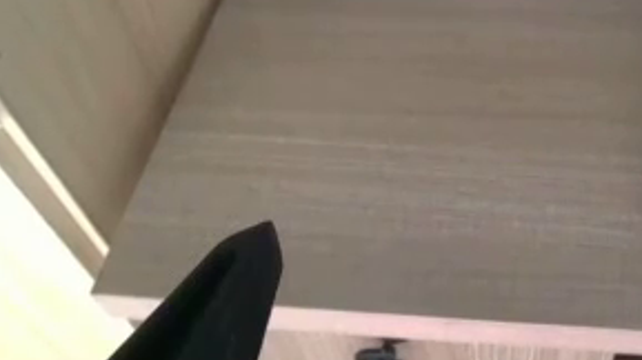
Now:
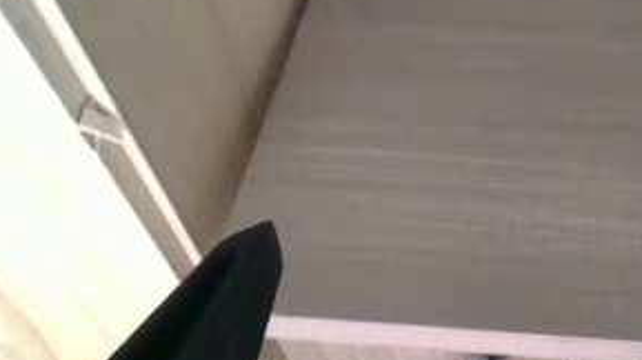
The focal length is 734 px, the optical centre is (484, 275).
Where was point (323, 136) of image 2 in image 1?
[227, 123]
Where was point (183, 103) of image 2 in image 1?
[77, 89]
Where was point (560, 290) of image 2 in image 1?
[448, 272]
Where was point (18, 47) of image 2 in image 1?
out of view
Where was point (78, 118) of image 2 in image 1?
out of view
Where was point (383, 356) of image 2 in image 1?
[286, 341]
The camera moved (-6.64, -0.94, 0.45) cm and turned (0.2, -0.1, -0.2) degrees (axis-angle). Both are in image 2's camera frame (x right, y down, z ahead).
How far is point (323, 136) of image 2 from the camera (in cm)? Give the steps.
In image 1: (227, 123)
Lens distortion: small
Corrected for the turn = (227, 123) rotated by (-0.2, 0.1, 0.2) degrees = (229, 125)
Disparity in x = 229 - 323 = -94 px
Pixels from centre = 229 - 484 = -255 px
Depth = (focal length * move right - pixels from centre * move ahead) / disparity = (734 * (-6.64) - (-255) * 0.45) / (-94) = (-4873.76 - (-114.75)) / (-94) = -4759.01 / (-94) = 50.6 cm
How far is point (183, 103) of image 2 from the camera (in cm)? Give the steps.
In image 1: (77, 89)
Lens distortion: small
Corrected for the turn = (77, 89) rotated by (-0.2, 0.1, 0.2) degrees = (80, 90)
Disparity in x = 80 - 183 = -103 px
Pixels from centre = 80 - 484 = -404 px
Depth = (focal length * move right - pixels from centre * move ahead) / disparity = (734 * (-6.64) - (-404) * 0.45) / (-103) = (-4873.76 - (-181.8)) / (-103) = -4691.96 / (-103) = 45.6 cm
